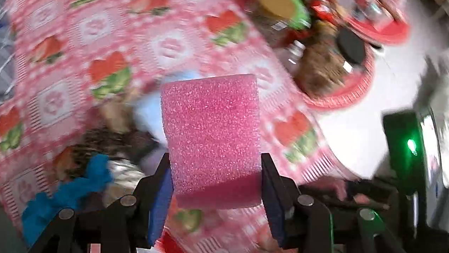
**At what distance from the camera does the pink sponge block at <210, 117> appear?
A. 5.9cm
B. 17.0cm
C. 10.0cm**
C

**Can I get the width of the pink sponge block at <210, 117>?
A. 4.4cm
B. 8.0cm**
A

